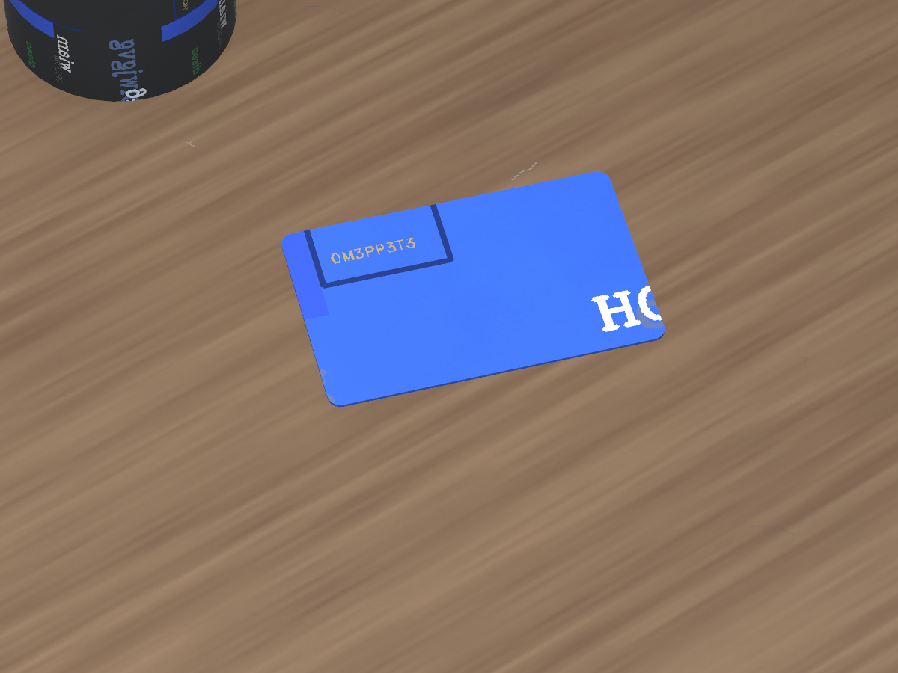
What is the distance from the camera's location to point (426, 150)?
0.970 meters

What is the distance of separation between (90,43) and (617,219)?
14.0 centimetres

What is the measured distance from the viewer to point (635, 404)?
0.925 meters

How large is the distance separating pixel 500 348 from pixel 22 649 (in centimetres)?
14.2

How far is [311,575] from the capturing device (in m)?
0.895

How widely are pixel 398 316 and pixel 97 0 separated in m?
0.108

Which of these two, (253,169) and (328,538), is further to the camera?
(253,169)

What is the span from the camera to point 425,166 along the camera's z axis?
967 millimetres

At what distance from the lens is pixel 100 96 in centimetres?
96.9

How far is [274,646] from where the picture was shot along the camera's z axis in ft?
2.900

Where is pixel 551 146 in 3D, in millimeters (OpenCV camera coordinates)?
(26, -49, 971)

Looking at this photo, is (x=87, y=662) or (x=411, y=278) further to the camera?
(x=411, y=278)

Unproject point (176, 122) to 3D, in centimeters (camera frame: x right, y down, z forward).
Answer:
(-7.0, -5.5, 97.4)

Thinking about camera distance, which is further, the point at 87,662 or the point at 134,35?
the point at 134,35

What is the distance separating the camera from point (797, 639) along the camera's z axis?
0.887 metres

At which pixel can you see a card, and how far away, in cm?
[471,289], 94.4 cm

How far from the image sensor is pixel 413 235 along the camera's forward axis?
953 mm

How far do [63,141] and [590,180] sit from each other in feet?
0.444
